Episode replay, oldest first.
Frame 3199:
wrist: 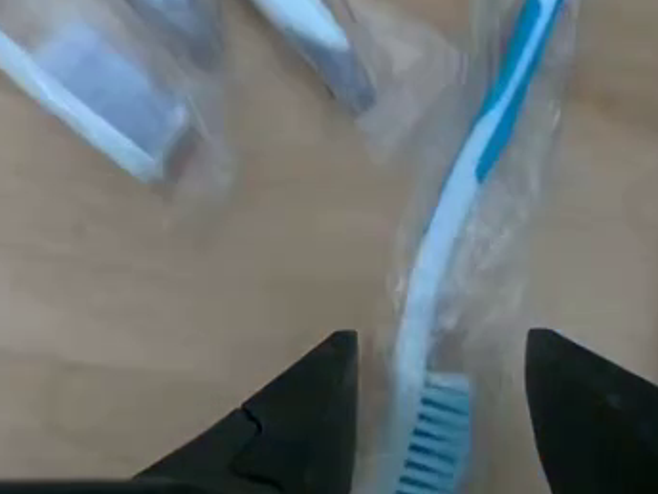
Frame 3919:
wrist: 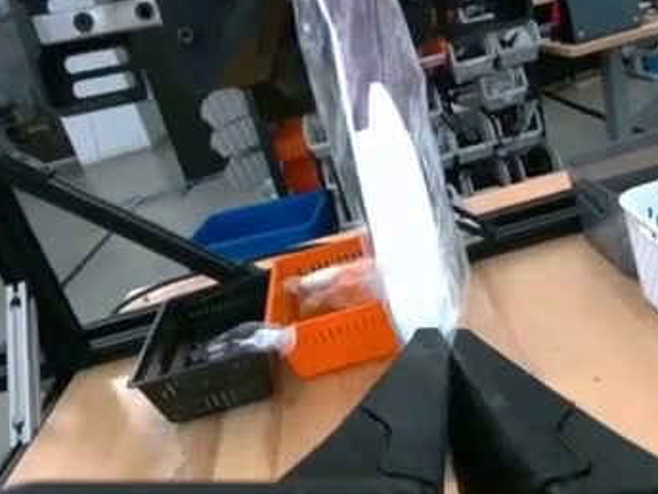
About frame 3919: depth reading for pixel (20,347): 23.3 in
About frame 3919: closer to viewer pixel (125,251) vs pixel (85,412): Pixel (85,412)
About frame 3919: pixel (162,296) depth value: 29.7 in
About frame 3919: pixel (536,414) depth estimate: 2.7 in
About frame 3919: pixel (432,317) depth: 4.1 in
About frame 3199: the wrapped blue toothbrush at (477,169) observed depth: 4.6 in
